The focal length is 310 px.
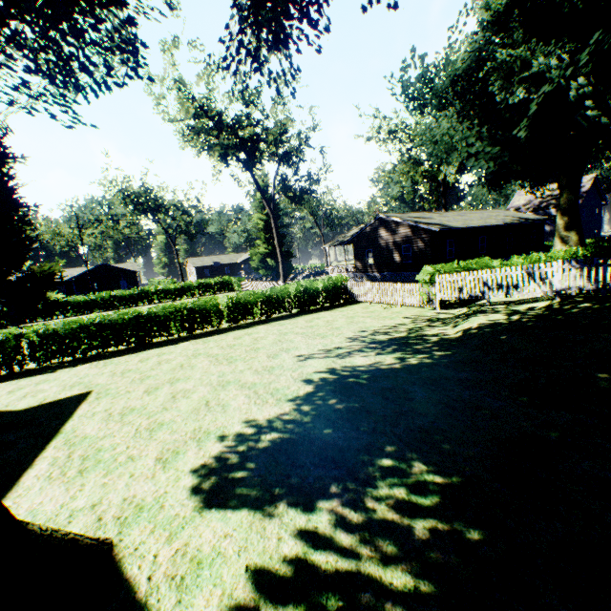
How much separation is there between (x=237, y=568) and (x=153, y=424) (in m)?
4.51

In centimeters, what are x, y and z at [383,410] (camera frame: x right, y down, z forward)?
(165, 222, 650)

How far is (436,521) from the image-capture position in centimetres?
374

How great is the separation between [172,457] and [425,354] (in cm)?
739

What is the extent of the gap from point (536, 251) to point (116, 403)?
42354 millimetres

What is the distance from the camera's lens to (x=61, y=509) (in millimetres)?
4680

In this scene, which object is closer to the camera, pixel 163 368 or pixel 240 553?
pixel 240 553

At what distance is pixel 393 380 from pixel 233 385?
14.7 ft

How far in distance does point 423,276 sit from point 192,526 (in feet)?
47.3

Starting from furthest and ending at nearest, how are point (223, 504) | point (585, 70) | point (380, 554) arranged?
point (585, 70), point (223, 504), point (380, 554)

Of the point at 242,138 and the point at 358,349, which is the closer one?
the point at 358,349

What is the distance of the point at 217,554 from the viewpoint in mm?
3648

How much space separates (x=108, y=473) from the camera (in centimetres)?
543

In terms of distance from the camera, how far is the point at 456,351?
9383 millimetres

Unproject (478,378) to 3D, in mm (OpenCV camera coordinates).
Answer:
(4216, 1777, 7434)

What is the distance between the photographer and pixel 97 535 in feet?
13.5

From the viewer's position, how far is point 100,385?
33.2 ft

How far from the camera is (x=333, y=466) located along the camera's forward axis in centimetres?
494

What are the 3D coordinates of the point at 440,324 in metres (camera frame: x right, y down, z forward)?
(5.67, 0.78, 12.83)

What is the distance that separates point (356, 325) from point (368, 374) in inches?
240

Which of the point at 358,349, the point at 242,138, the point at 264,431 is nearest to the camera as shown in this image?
the point at 264,431

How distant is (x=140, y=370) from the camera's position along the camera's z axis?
11172 mm

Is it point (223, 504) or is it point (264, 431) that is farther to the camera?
point (264, 431)
